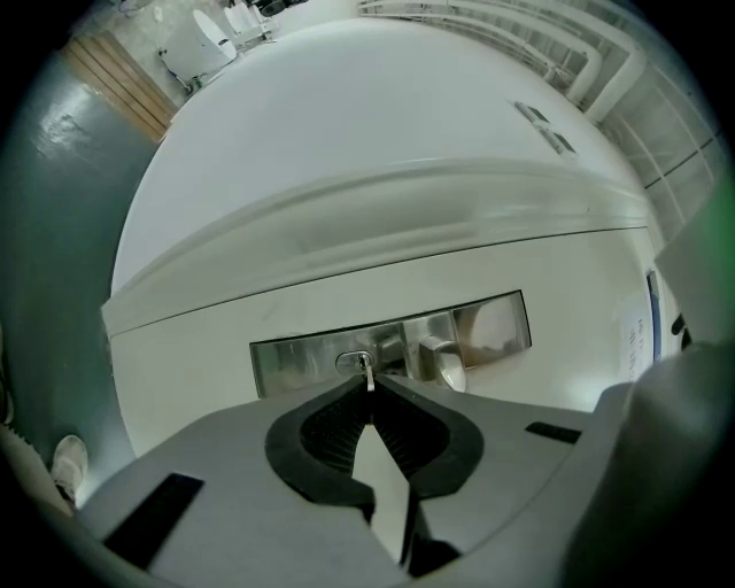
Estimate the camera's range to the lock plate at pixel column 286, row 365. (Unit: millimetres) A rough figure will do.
That's 176 millimeters.
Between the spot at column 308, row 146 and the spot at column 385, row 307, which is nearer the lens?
It's the spot at column 385, row 307.
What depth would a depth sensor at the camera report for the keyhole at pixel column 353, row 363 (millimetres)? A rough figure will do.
Maybe 168 millimeters.
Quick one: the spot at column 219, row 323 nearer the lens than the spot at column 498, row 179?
nope
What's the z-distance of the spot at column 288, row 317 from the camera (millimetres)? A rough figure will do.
It's roughly 183 millimeters from the lens.
